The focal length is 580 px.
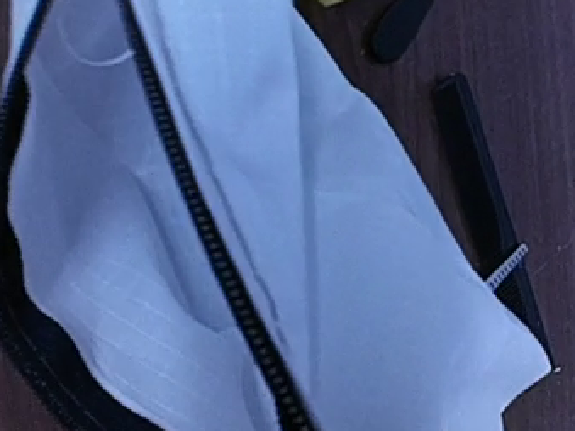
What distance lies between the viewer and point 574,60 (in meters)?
0.276

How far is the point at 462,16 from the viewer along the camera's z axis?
0.239 meters

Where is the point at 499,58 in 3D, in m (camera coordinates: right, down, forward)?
(0.099, -0.073, 0.250)

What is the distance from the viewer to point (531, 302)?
27.1 centimetres

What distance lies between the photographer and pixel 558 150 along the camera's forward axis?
0.274 m

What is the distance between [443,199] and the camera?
24.3 cm

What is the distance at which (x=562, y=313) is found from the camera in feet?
0.944

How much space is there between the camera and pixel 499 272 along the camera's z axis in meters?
0.255

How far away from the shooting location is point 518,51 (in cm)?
25.6

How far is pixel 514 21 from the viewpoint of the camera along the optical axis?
25.3 centimetres

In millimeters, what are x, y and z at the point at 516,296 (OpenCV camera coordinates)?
(111, 42, 265)

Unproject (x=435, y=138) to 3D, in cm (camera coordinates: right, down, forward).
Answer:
(6.3, -3.3, 23.8)
